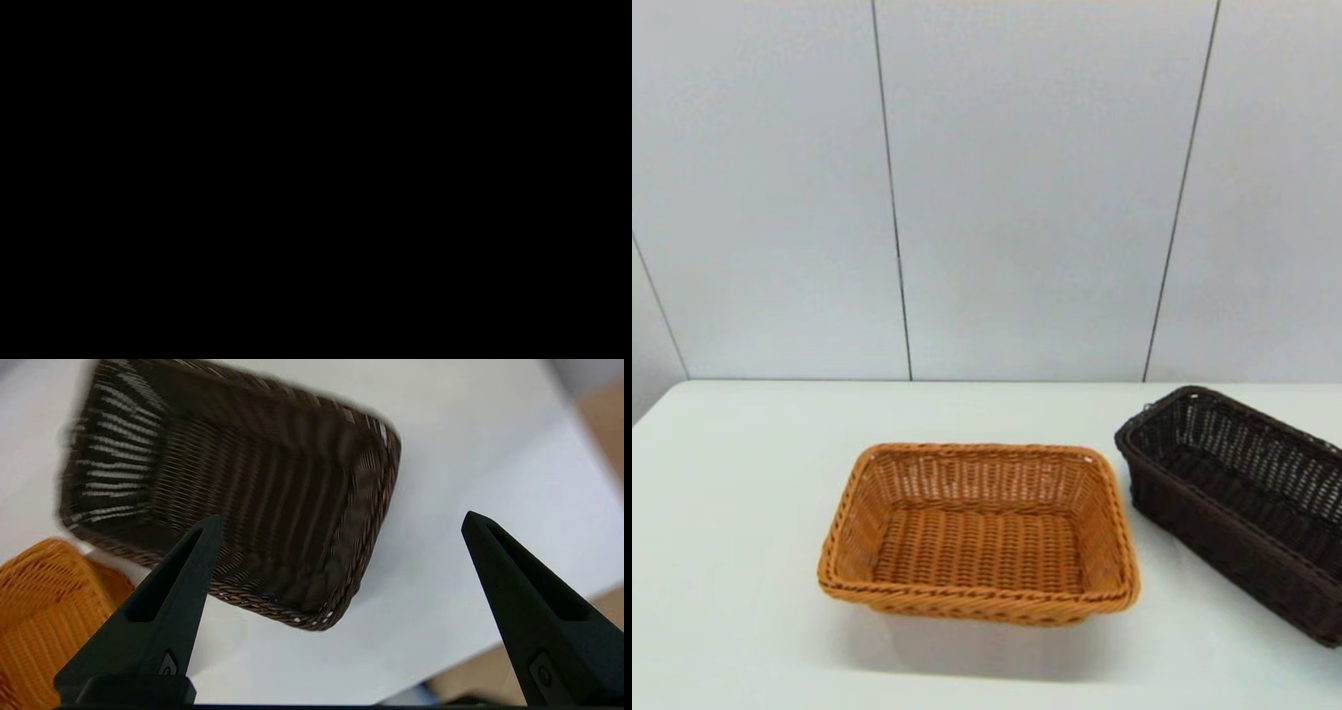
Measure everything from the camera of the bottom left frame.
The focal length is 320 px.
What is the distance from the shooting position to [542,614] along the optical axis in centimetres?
7.9

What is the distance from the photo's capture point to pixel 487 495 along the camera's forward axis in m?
0.384

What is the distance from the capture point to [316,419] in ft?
1.038

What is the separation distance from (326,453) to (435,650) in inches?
11.17

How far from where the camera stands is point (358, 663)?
1.356ft

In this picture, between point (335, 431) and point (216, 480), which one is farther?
point (216, 480)

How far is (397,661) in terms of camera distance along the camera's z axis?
16.05 inches

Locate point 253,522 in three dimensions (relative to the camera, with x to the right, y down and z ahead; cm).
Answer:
(-7.4, -1.7, 39.9)

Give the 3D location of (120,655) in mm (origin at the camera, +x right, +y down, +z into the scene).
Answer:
(-42, 26, 68)

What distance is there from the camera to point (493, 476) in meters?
0.382

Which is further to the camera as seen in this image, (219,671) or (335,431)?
(219,671)

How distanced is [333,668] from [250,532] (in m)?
0.211

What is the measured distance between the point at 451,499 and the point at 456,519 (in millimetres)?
25

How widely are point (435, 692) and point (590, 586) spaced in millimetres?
226

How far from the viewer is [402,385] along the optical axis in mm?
388

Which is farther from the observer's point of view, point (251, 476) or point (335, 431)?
point (251, 476)

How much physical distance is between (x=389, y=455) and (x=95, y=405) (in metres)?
0.313

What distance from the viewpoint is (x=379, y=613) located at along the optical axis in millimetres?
407

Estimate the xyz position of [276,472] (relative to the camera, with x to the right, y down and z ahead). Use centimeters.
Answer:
(-4.5, -8.0, 39.4)

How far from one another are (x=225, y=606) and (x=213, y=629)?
36 mm

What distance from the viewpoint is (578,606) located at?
8.2 centimetres
